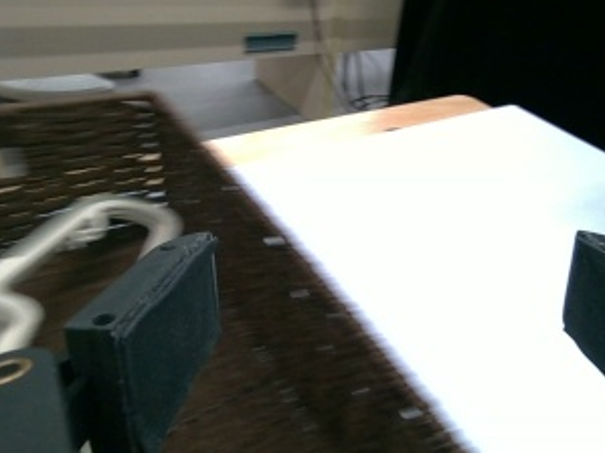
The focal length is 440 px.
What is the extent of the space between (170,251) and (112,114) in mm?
270

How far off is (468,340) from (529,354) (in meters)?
0.047

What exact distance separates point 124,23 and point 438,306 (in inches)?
51.20

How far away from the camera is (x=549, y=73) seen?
3.508 ft

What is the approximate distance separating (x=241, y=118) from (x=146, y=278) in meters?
1.886

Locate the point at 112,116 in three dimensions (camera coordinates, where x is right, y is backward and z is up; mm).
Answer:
(-133, -324, 78)

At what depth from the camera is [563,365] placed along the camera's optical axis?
1.022 feet

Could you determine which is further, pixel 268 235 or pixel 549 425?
pixel 549 425

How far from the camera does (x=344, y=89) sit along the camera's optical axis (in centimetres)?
197.7

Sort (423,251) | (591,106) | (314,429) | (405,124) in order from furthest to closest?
(591,106)
(405,124)
(423,251)
(314,429)

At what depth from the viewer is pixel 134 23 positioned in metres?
1.314

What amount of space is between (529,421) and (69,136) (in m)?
0.365

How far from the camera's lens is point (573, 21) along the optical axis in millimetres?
970

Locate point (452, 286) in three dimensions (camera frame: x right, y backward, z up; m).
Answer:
(0.130, -0.369, -0.052)

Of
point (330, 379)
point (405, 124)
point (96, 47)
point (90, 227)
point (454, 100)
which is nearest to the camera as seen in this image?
point (330, 379)

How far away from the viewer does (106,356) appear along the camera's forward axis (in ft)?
0.212

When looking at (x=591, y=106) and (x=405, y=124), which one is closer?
(x=405, y=124)

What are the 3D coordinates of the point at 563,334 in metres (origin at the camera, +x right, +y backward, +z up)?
(0.212, -0.334, -0.088)

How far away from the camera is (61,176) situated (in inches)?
12.92

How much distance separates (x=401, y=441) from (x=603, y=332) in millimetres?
105

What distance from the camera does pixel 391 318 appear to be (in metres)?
0.336

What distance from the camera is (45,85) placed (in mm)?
1681

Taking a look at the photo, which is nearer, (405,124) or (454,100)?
(405,124)
